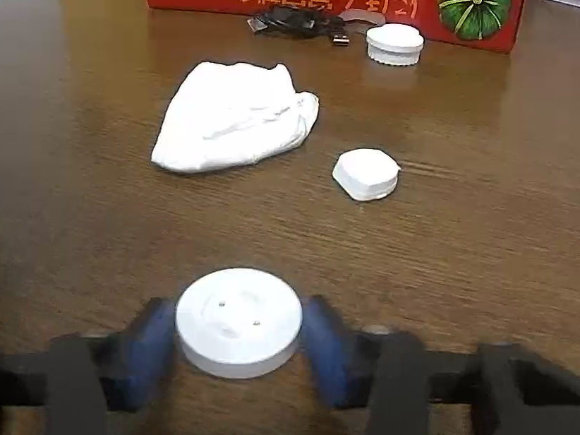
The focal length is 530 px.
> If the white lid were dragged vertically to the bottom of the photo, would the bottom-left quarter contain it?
No.
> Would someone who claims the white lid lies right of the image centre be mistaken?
No.
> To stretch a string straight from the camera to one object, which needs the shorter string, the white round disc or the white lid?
The white round disc.
